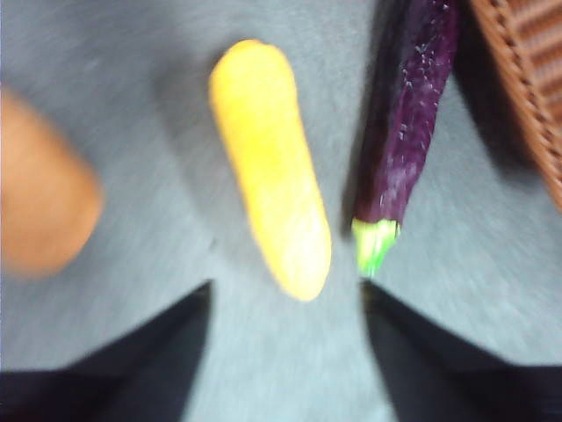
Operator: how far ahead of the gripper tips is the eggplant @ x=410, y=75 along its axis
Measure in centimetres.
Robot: approximately 13.3 cm
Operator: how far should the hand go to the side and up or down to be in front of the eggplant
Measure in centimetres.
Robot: right 7.2 cm; up 6.4 cm
